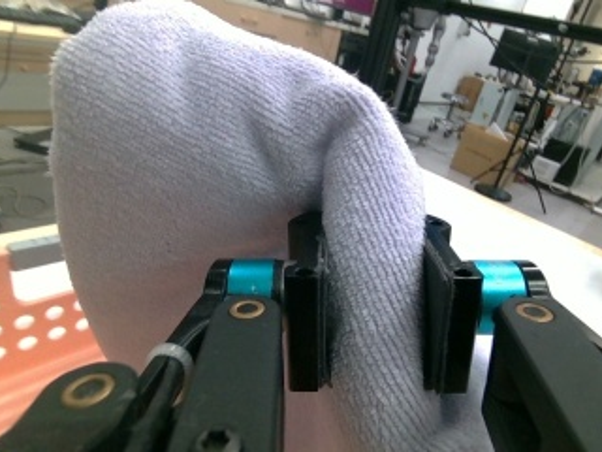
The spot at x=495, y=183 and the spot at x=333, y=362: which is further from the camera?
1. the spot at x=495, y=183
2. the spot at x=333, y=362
1

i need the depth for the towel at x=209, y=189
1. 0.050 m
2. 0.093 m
2

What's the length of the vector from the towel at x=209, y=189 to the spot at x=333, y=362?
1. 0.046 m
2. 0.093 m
1

